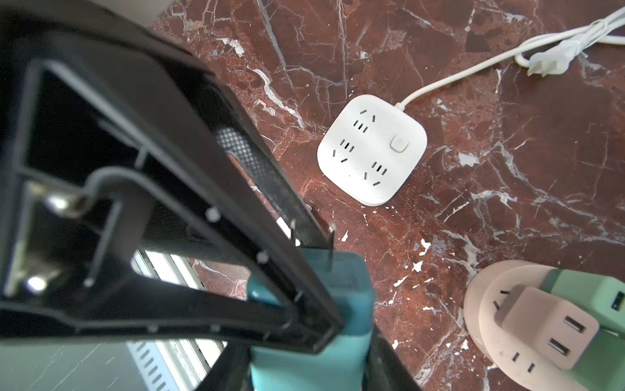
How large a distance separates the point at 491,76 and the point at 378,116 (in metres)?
0.14

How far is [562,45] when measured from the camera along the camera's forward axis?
221mm

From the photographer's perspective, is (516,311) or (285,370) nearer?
(285,370)

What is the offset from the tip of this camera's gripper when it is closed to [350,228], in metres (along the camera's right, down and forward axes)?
(0.056, -0.015, 0.167)

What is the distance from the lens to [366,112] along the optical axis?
24.4 cm

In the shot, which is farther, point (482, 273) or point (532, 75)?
point (532, 75)

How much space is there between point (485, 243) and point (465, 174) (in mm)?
72

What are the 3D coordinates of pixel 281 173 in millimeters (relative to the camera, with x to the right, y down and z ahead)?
(-9, -8, 83)

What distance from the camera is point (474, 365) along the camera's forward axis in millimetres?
221

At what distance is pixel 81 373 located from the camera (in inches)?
12.22

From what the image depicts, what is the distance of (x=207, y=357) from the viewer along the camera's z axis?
276 mm

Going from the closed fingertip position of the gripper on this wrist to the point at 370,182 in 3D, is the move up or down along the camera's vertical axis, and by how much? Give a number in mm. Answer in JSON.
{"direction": "up", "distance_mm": 65}

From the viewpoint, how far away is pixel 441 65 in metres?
0.26

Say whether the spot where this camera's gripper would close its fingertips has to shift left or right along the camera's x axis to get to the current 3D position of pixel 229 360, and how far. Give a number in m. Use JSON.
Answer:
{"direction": "left", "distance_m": 0.022}

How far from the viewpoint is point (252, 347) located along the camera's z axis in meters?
0.07

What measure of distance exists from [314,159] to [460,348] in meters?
0.25

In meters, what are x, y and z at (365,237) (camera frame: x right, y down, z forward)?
(0.072, 0.044, 0.257)

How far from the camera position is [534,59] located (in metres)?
0.23

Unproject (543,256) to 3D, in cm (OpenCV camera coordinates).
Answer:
(24.0, 5.6, 22.0)

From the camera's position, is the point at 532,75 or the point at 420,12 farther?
the point at 420,12

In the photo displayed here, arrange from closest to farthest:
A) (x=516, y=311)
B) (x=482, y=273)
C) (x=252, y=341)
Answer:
1. (x=252, y=341)
2. (x=516, y=311)
3. (x=482, y=273)

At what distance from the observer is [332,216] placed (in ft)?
0.88

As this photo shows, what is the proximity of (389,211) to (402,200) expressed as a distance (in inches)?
0.75

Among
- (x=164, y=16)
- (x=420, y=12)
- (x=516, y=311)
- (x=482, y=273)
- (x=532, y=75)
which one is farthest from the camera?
(x=164, y=16)

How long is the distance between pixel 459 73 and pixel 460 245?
0.587 ft

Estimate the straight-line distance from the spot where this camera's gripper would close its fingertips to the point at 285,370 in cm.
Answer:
2.4

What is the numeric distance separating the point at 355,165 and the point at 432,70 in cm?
15.0
